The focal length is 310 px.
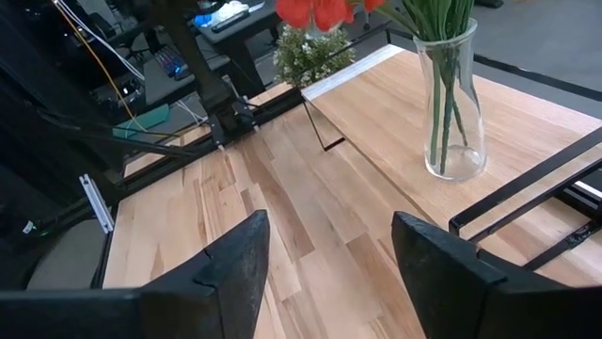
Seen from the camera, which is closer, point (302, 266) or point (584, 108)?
point (302, 266)

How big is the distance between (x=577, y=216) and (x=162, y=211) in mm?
750

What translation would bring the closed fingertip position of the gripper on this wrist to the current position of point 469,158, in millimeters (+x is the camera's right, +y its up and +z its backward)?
(146, 29, -181)

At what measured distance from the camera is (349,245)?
467 millimetres

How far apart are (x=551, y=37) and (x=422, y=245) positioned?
2.77 meters

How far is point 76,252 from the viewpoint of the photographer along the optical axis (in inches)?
85.77

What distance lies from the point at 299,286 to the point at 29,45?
333.2 centimetres

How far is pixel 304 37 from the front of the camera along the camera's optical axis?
61.9 cm

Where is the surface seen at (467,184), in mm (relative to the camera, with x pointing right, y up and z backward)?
(155, -14, -292)

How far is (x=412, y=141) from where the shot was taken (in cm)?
36.3

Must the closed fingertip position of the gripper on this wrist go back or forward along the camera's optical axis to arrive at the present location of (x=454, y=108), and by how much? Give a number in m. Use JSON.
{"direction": "forward", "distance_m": 0.154}

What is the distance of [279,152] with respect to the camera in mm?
710

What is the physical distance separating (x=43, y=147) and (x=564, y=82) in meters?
2.39

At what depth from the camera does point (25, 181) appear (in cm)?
230.8

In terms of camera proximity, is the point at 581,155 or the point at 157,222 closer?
the point at 581,155

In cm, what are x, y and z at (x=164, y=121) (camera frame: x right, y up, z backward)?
(-148.1, 50.6, -314.3)

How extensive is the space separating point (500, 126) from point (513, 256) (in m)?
0.17

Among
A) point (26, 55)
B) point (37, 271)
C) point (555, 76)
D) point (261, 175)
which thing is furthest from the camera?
point (26, 55)

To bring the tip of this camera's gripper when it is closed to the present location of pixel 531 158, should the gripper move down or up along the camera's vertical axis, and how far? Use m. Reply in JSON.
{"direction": "up", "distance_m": 0.029}

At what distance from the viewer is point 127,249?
646 mm

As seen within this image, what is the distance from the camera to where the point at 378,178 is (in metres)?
0.55

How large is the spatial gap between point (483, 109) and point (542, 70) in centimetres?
206.3

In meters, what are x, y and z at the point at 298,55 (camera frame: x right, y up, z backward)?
(-0.017, 0.238, -0.631)

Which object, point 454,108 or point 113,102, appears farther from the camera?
point 113,102

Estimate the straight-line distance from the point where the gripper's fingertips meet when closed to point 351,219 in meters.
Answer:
0.40

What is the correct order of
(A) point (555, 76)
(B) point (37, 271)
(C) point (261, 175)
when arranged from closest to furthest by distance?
(C) point (261, 175), (A) point (555, 76), (B) point (37, 271)

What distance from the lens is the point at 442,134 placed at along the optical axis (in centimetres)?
28.4
